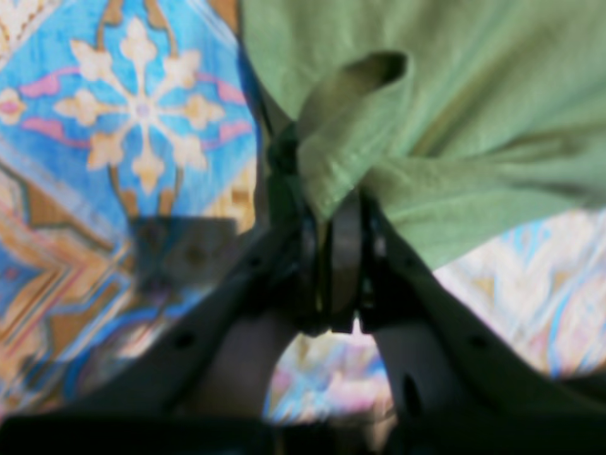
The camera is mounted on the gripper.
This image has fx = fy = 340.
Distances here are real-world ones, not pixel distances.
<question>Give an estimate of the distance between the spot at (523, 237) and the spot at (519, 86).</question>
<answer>About 7.7 centimeters apart.</answer>
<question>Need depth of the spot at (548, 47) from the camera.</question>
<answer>Around 14.5 centimeters.</answer>
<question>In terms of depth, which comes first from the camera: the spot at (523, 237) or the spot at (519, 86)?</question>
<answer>The nearer one is the spot at (519, 86).</answer>
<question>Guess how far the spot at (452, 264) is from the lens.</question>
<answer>About 16.4 centimeters from the camera.</answer>
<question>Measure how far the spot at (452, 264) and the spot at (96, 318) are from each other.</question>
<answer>They're about 16.4 centimeters apart.</answer>
